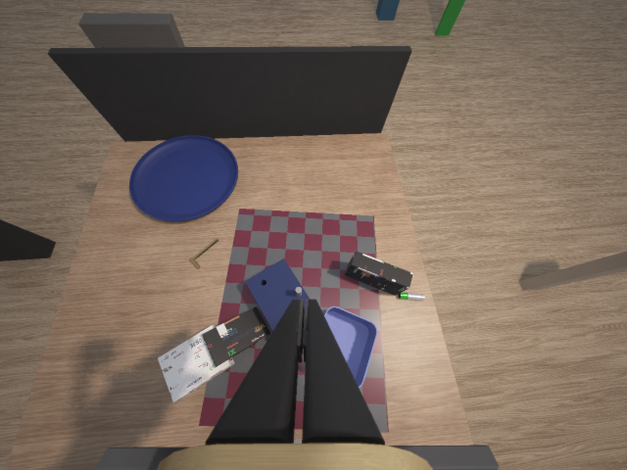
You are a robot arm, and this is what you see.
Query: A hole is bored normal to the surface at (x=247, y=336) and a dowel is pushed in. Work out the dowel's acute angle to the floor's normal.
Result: about 23 deg
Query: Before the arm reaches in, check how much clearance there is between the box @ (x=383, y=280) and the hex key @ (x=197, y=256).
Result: about 29.0 cm
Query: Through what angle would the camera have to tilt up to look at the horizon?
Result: about 66 deg
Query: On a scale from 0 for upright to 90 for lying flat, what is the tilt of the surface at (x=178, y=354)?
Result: about 90 deg
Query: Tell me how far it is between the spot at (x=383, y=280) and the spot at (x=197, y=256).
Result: about 39.1 cm
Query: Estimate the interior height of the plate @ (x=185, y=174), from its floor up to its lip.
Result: about 1.7 cm
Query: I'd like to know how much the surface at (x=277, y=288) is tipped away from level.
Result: about 0 deg
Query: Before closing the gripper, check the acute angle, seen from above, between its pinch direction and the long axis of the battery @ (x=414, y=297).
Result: about 6 deg
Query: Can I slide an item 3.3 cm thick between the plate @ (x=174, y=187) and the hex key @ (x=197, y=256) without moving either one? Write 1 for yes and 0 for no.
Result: 1
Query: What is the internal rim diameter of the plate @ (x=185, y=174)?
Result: about 24.7 cm
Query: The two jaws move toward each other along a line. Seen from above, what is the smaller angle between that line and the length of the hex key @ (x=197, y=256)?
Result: about 46 deg
